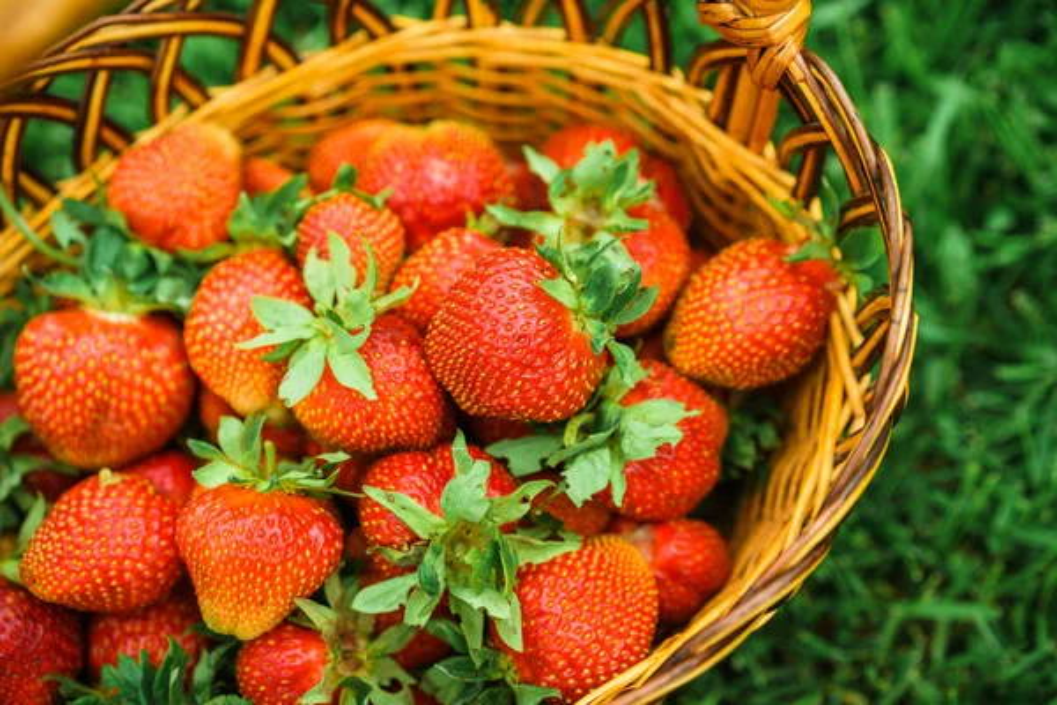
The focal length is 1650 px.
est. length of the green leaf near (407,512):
1.9 centimeters
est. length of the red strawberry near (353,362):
4.7 centimeters
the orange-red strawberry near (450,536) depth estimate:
35.3 centimeters
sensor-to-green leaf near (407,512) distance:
35.0 centimeters
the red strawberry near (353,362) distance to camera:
35.6 centimeters
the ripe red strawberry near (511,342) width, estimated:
3.8 centimeters
